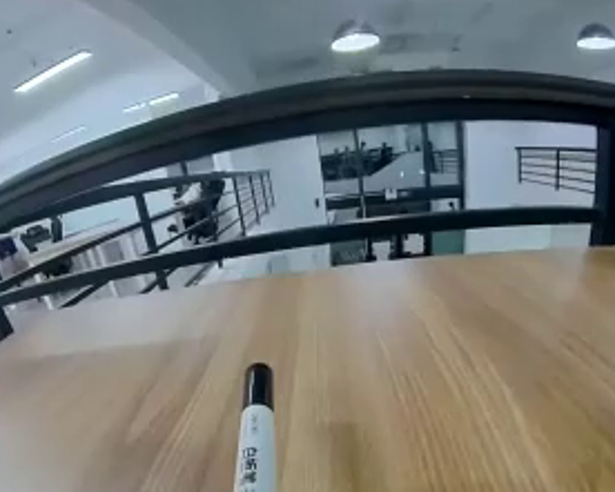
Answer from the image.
**Depth estimate for point [493, 433], please. Report lengths in m.**
0.15

**Is it point [489, 92] or the table at [504, 392] that's farther from the camera?**
point [489, 92]

**Depth of point [112, 94] from the viewer? Report lengths in m.**
4.20

